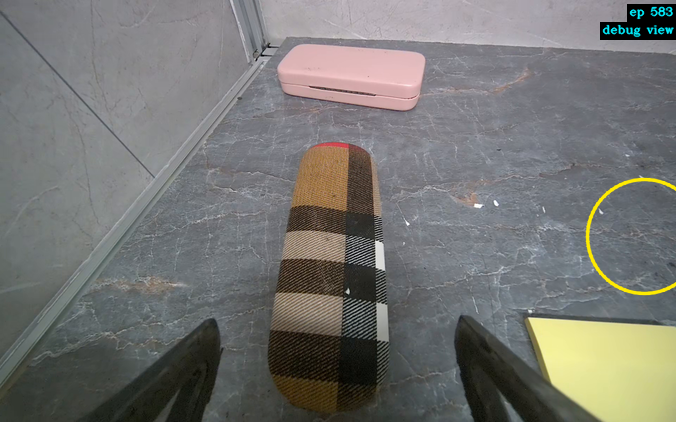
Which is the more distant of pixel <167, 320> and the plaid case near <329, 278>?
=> Pixel <167, 320>.
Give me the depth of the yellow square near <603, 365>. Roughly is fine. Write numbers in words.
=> Twelve centimetres.
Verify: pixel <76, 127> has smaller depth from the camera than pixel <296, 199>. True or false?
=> False.
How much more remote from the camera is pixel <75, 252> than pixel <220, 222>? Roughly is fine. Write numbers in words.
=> Three centimetres.
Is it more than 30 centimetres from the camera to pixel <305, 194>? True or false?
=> False.
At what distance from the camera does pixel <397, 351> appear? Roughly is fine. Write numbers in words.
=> Thirteen centimetres.
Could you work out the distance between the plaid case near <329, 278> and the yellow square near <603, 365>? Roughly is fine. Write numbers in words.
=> Fourteen centimetres.
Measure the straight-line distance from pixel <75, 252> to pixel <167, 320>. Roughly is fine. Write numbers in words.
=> Sixteen centimetres.
